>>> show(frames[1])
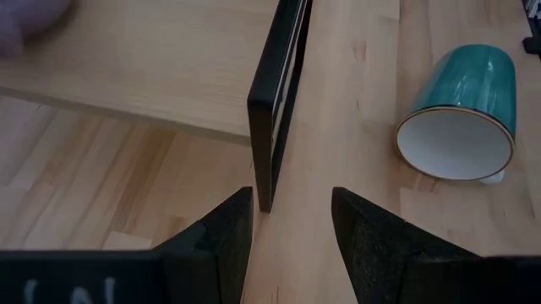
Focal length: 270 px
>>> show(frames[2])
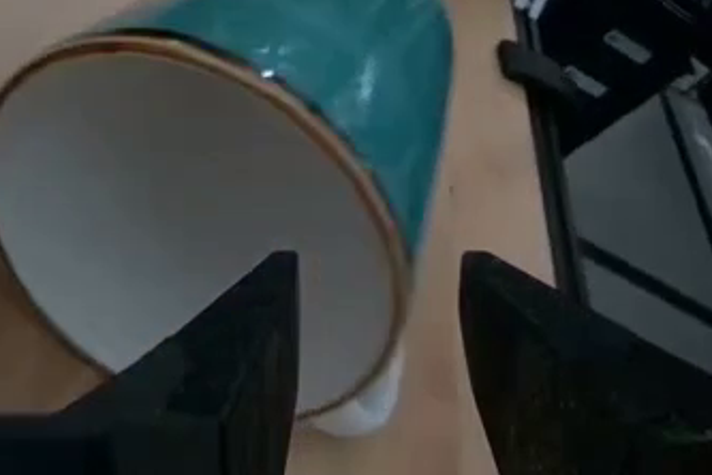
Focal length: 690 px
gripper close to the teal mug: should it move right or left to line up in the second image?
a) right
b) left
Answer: b)
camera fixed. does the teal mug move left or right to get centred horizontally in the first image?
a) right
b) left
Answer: b)
